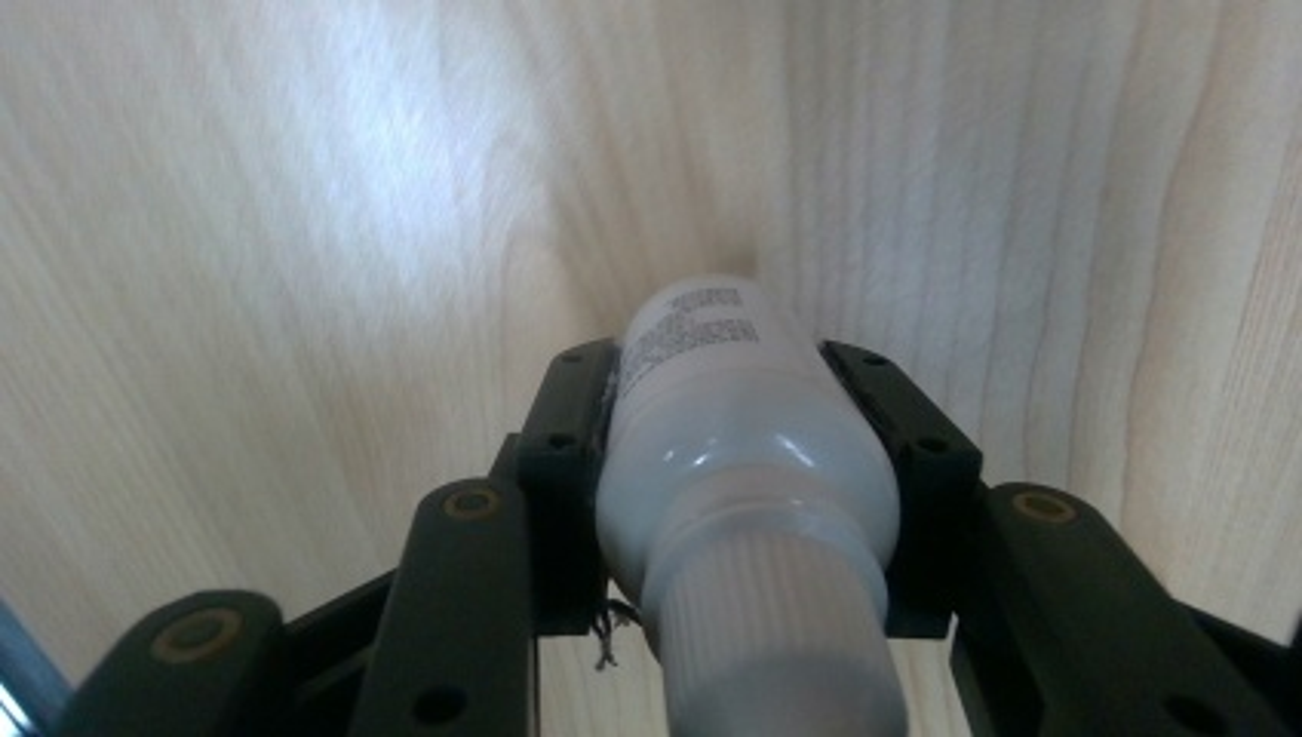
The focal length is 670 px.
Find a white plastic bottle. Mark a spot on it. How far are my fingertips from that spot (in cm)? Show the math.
Where the fingertips would meet: pixel (702, 406), depth ≈ 11.2 cm
White plastic bottle: pixel (747, 502), depth ≈ 6.3 cm
Ahead = object depth − fingertip depth = 6.3 − 11.2 = -4.9 cm
Right of the fingertips ≈ 0.0 cm
Down from the fingertips ≈ 0.6 cm
Straight-line distance = √(ahead² + right² + down²) = √((-4.9)² + 0.0² + 0.6²) = 4.9 cm
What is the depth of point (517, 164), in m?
0.108
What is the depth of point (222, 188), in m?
0.106
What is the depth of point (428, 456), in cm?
13.1
